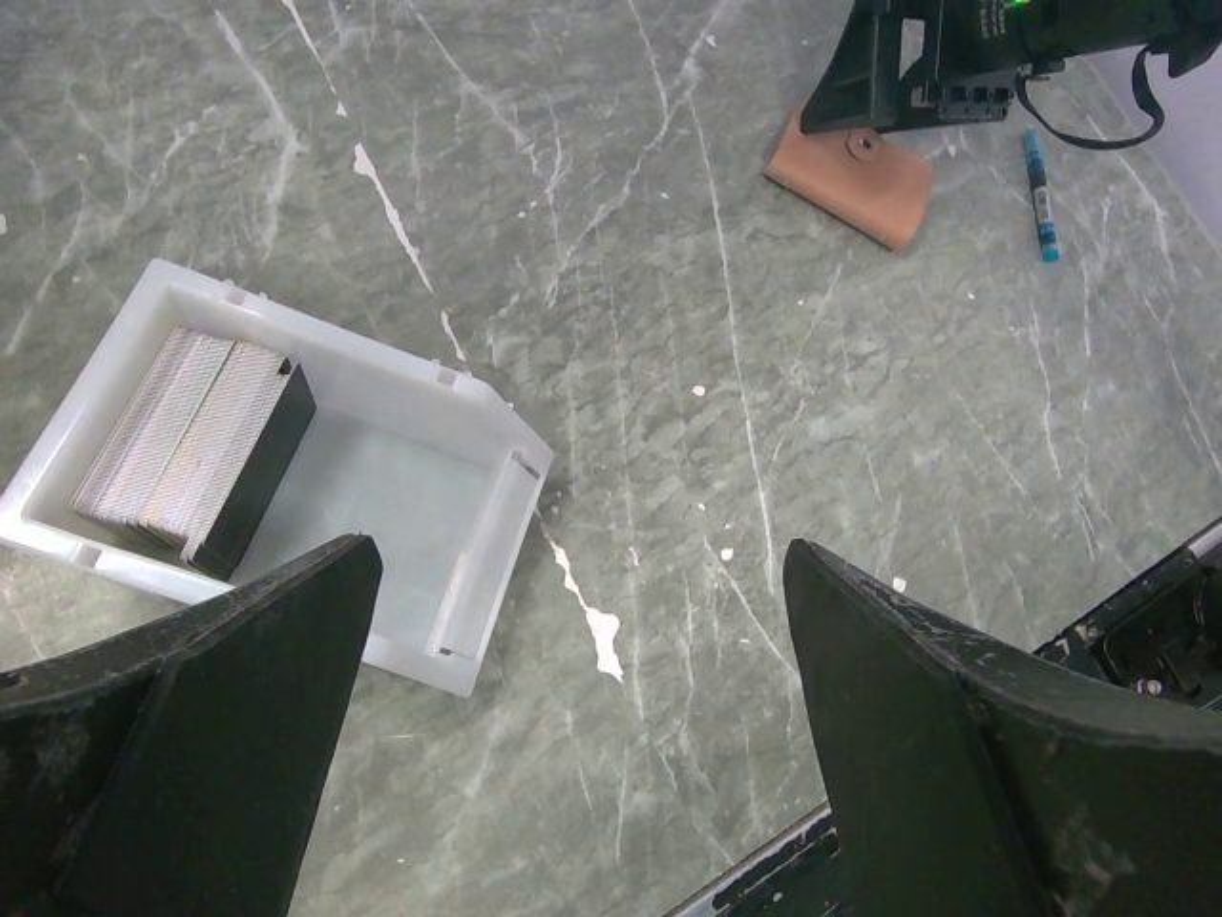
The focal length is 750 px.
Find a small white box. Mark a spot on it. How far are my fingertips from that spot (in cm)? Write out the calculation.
Where the fingertips would meet: pixel (615, 558), depth ≈ 14.9 cm
Small white box: pixel (413, 459), depth ≈ 37.4 cm
Ahead = object depth − fingertip depth = 37.4 − 14.9 = 22.5 cm
Right of the fingertips ≈ -9.9 cm
Down from the fingertips ≈ -2.1 cm
Total distance = √(ahead² + right² + down²) = √(22.5² + (-9.9)² + (-2.1)²) = 24.7 cm
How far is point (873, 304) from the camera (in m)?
0.482
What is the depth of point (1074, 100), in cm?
60.3
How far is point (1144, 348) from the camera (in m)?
0.538
